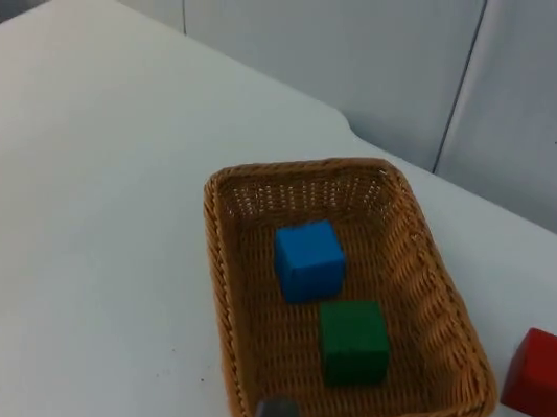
> Please work out how wide the green cube @ (353, 337) is.
A) 0.024 meters B) 0.035 meters C) 0.051 meters
C
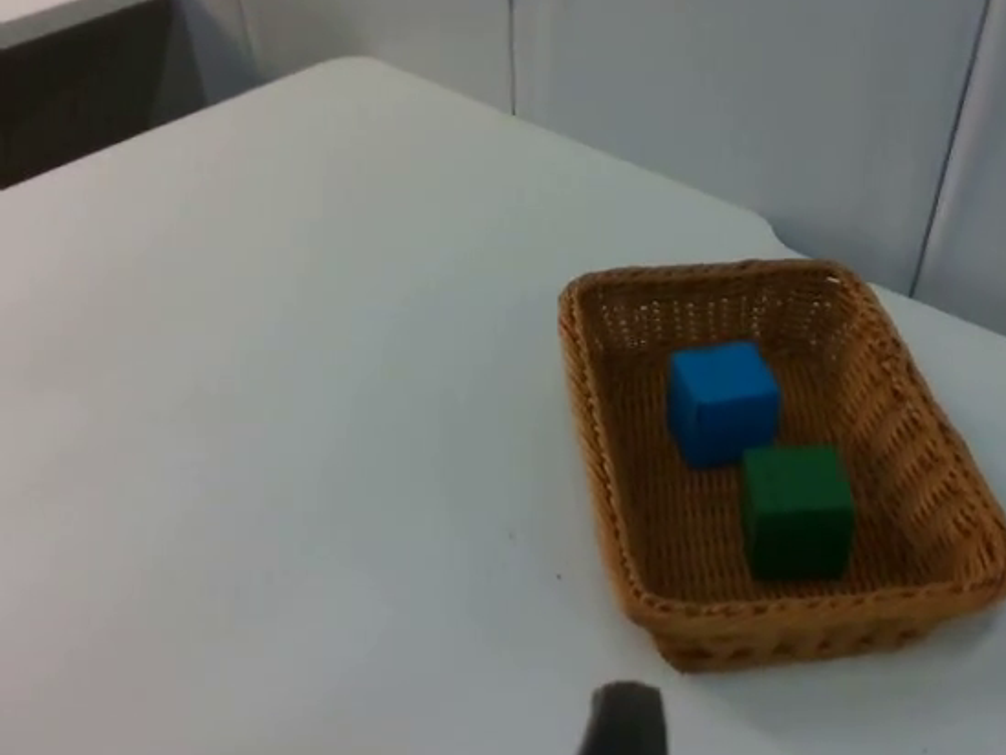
> Please work out how wide the basket @ (939, 552) is.
A) 0.626 meters B) 0.351 meters C) 0.196 meters
C
